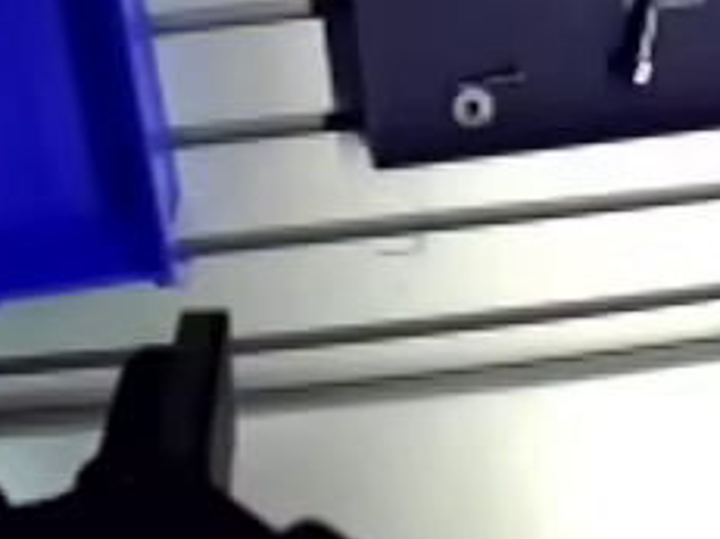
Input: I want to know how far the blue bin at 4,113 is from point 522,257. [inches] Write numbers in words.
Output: nine inches
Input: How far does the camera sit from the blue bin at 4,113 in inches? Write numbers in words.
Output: twenty inches
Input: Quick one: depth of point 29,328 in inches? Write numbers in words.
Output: twenty-one inches
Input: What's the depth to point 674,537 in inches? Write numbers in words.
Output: twenty-three inches
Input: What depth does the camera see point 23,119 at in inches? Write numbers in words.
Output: twenty inches
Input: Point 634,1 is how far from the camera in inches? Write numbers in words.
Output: nineteen inches
